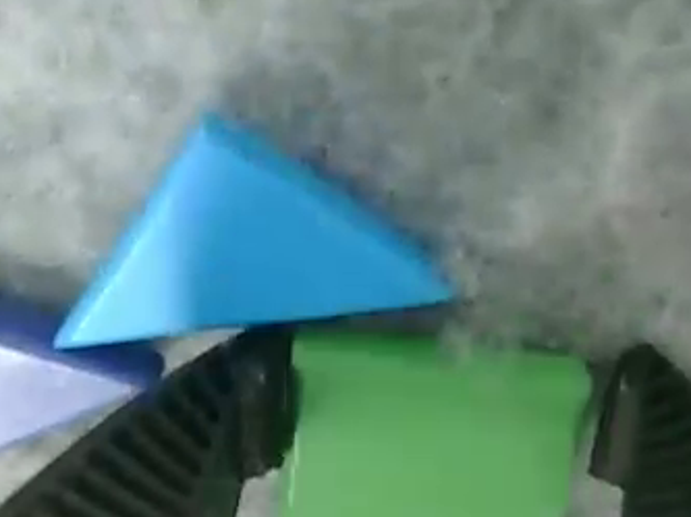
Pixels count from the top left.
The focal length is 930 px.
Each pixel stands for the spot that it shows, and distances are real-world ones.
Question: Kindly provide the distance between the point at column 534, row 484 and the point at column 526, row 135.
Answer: Roughly 4.2cm in a straight line.

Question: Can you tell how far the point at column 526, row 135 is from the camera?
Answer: The depth is 10.4cm.

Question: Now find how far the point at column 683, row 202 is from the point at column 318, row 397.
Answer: Looks like 4.8cm.

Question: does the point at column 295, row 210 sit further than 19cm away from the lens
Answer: no

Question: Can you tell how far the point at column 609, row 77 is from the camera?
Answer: Estimated at 10.0cm.

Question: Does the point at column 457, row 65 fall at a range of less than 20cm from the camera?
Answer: yes

